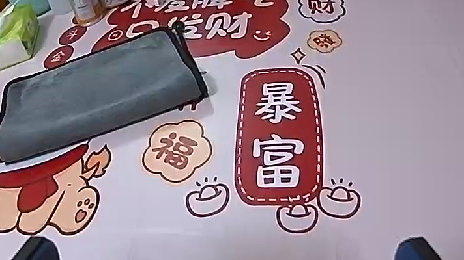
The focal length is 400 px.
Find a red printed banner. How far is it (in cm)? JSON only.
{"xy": [281, 123], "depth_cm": 46.5}
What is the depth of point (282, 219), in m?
0.379
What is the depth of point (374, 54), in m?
0.530
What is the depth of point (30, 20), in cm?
70.3
